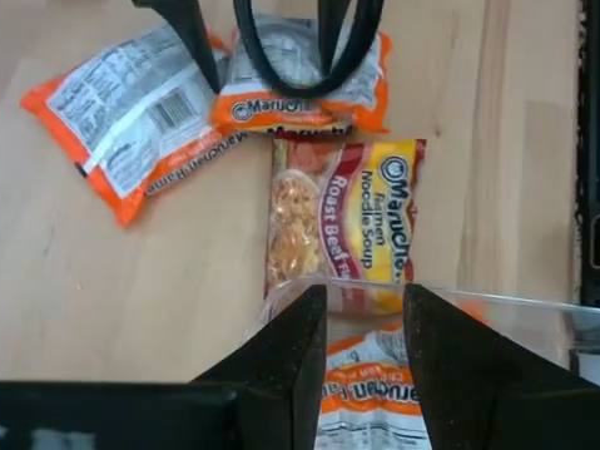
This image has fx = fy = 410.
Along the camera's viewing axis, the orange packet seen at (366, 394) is 22 centimeters out.
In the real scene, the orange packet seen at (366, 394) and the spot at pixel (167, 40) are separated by 28 centimeters, point to point.
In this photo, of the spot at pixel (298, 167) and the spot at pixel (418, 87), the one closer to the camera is the spot at pixel (298, 167).
